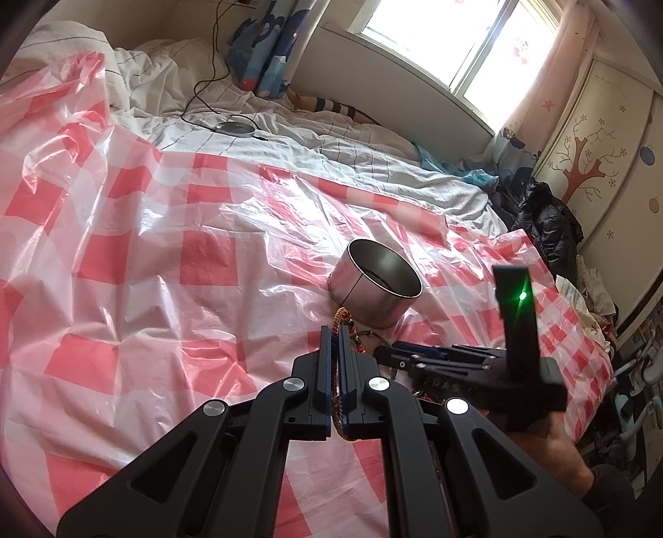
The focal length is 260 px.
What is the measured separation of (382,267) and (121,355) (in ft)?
0.965

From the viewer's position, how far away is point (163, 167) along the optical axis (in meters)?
0.290

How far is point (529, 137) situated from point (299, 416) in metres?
1.627

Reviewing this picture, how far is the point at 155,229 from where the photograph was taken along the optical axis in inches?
8.00

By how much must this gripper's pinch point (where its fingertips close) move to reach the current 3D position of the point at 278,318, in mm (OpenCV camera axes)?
(-44, 8, 90)

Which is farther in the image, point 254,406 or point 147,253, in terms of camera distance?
point 147,253

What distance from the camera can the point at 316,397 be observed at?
0.240ft

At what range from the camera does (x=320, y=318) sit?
23.9cm

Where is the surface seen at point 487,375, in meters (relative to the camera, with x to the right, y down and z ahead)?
(0.107, 0.072, 0.138)

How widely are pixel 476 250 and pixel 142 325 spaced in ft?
2.446

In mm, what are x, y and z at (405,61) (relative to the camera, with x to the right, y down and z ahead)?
(348, -954, 840)

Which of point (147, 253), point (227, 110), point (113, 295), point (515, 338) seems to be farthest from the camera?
point (227, 110)

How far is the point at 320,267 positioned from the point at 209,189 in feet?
0.575

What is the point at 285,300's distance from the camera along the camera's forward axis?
0.235 metres

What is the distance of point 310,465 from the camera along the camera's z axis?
12.8cm

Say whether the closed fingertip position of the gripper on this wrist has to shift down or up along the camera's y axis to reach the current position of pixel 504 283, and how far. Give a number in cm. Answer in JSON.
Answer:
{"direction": "up", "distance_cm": 2.5}

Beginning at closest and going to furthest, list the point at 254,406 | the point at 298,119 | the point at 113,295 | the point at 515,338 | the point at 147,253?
the point at 254,406
the point at 515,338
the point at 113,295
the point at 147,253
the point at 298,119

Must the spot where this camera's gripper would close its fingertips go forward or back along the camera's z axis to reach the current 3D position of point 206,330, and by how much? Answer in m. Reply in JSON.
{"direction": "forward", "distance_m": 0.058}

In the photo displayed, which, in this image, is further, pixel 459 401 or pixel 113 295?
pixel 113 295

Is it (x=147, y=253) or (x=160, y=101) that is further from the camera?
(x=160, y=101)

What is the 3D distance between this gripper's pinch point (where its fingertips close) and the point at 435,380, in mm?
85

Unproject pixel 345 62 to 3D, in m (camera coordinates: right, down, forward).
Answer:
(0.070, -0.876, 0.820)

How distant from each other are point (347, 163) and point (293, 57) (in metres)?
0.490

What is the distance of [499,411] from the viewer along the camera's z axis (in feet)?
0.405

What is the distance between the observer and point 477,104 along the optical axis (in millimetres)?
1065

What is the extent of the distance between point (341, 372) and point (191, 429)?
0.179 ft

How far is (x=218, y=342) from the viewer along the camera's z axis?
18.7 cm
